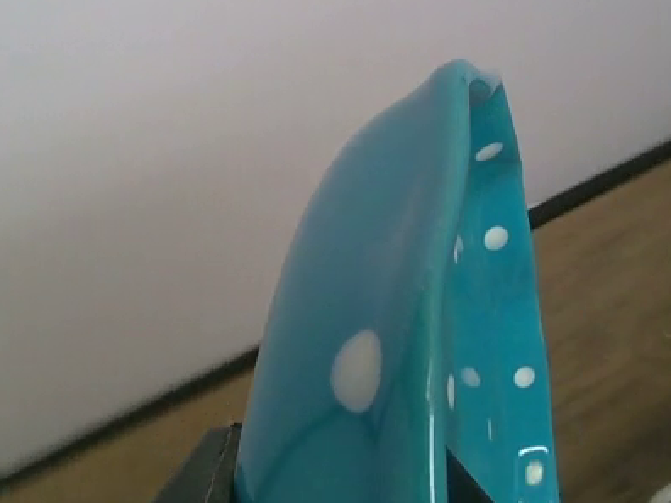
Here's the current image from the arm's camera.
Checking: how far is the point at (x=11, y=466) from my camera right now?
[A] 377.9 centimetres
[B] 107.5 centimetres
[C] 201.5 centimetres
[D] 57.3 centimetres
[D]
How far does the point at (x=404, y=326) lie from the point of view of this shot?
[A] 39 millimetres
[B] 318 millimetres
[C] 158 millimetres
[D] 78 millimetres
[D]
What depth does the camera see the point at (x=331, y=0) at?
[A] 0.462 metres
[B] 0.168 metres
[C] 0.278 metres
[A]
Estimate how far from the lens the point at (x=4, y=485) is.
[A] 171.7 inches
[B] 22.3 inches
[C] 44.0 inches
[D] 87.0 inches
[B]
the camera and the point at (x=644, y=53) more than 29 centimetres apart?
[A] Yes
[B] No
[A]
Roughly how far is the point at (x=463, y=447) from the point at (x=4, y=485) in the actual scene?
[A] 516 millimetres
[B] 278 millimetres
[A]
